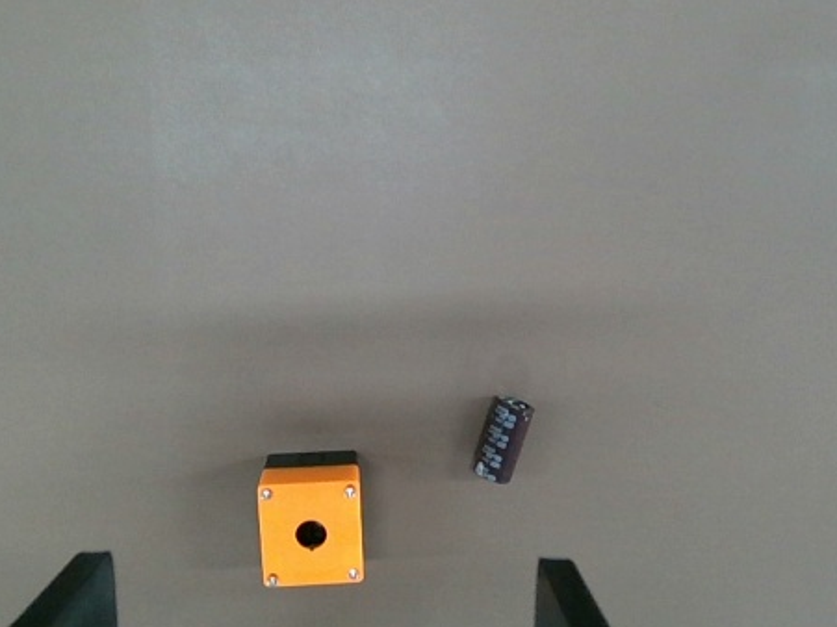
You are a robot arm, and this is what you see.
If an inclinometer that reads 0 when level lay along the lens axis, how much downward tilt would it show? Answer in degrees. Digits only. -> 79
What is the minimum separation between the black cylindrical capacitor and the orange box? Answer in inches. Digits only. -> 3.5
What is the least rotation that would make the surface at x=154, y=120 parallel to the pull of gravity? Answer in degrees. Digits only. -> 90
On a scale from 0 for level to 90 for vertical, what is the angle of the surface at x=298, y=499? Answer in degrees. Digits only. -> 6
